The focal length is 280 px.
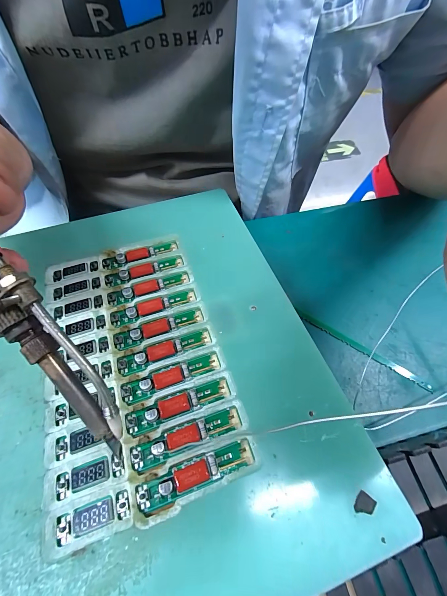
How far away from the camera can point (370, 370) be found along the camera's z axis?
19.8 cm

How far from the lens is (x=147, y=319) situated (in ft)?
0.589

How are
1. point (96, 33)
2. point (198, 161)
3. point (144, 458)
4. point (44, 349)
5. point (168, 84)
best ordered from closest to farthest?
point (44, 349) → point (144, 458) → point (96, 33) → point (168, 84) → point (198, 161)

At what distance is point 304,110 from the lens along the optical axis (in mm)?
200

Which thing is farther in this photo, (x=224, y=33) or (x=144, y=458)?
(x=224, y=33)

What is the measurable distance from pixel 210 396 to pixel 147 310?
2.73 inches

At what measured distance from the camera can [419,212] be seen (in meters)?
0.260

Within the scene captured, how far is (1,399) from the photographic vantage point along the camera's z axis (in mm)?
150

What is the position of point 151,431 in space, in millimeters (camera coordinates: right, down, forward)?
(-37, 69, 142)

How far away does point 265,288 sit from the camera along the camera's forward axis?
19.2cm

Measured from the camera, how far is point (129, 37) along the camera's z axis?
0.545 ft

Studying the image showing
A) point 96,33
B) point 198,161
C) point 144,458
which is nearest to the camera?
point 144,458

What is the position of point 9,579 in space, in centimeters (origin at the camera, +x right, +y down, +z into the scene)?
(-8.6, 11.3, 11.1)

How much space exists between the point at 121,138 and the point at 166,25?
0.269 ft

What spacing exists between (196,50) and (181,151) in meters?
0.073

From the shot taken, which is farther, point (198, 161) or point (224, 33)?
point (198, 161)

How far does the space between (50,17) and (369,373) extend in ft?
0.972

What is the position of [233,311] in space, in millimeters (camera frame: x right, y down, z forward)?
(7, 9, 182)

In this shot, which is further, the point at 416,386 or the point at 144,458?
the point at 416,386

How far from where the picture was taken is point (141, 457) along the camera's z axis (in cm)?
13.7

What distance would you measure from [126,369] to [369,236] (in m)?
0.235

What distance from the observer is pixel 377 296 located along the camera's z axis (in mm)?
224

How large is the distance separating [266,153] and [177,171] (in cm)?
9.8
